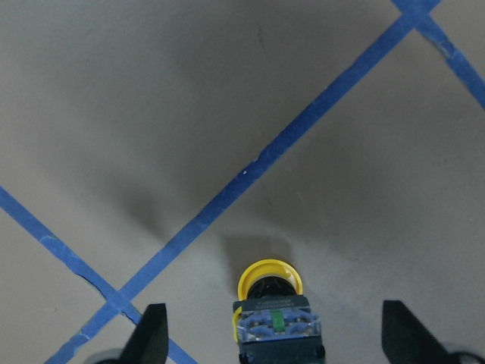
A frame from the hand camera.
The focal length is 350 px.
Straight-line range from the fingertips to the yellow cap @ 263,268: 4.9 cm.
